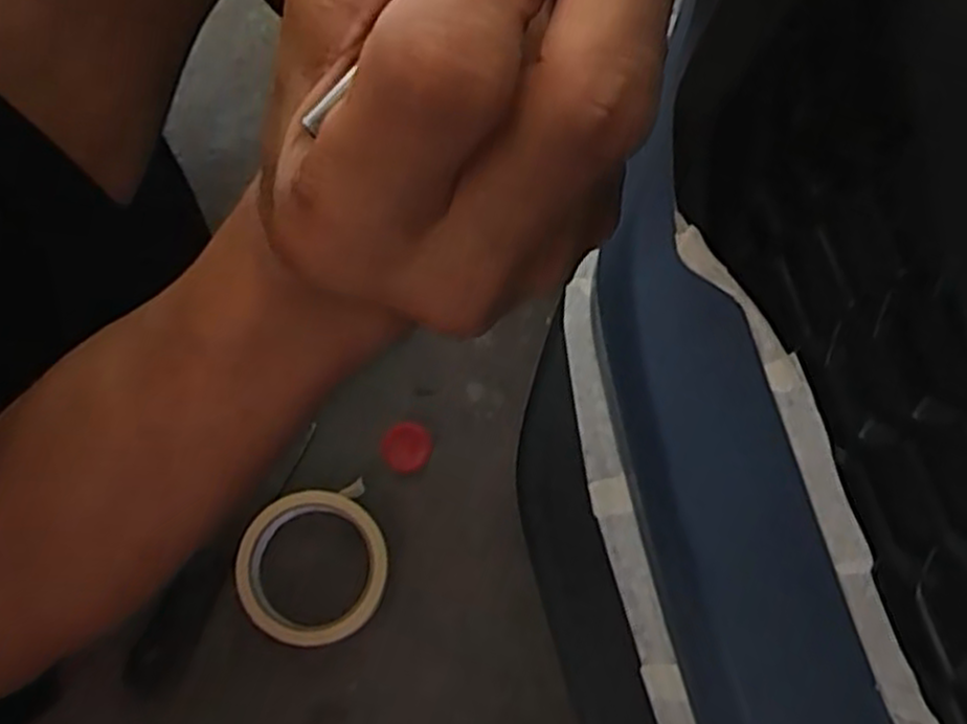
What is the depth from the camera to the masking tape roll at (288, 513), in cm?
54.6
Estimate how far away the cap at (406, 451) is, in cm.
57.4
